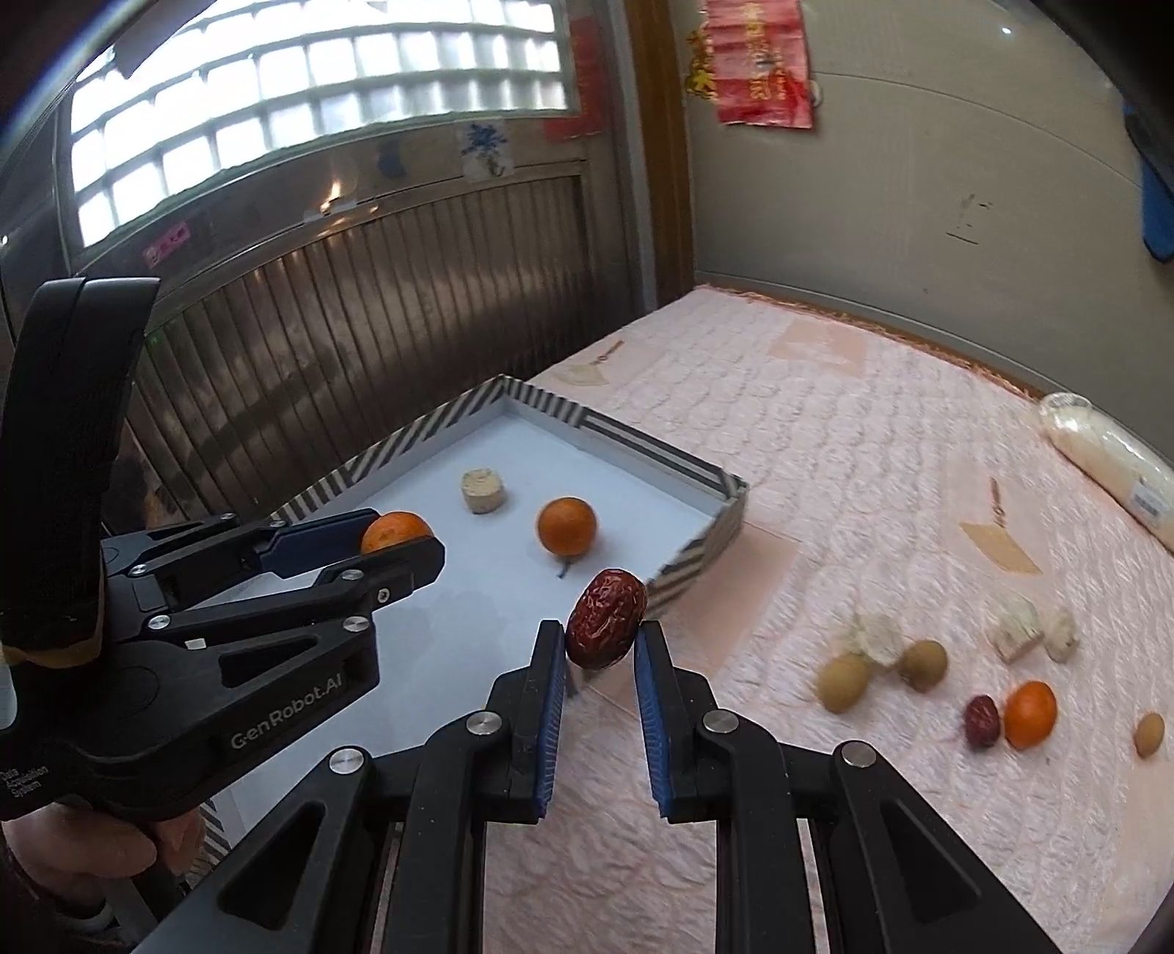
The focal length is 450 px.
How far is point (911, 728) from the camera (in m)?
0.15
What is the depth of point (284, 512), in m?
0.26
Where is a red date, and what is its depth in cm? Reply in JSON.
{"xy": [609, 610], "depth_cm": 11.6}
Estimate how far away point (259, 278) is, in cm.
28.2
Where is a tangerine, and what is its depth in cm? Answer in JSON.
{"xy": [393, 528], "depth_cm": 16.4}
